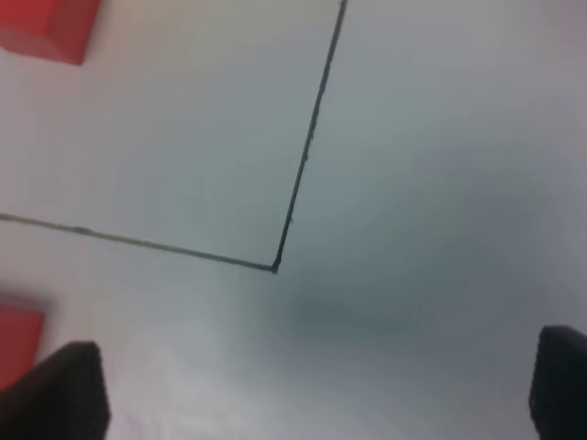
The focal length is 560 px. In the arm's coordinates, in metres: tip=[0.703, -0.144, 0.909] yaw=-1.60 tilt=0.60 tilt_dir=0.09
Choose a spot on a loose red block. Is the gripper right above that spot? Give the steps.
Loose red block: at (14, 344)
Spot straight below the gripper: (315, 344)
Gap right in the image ≈ -0.134 m
Gap up in the image ≈ 0.001 m
Image right, in the arm's axes = (cos(yaw), sin(yaw)) = (cos(-1.60), sin(-1.60)) = (-0.029, -1.000)
Image up, in the arm's axes = (-sin(yaw), cos(yaw)) = (1.000, -0.029)
Move = gap right × image right + gap up × image up = -0.134 × (-0.029, -1.000) + 0.001 × (1.000, -0.029) = (0.005, 0.134) m
Goal = tip + move = (0.703, -0.144) + (0.005, 0.134) = (0.708, -0.010) m
Length of the move = √(0.005² + 0.134²) = 0.134 m
Lined up (within 0.02 m)? 0.134 ≥ 0.02, so no
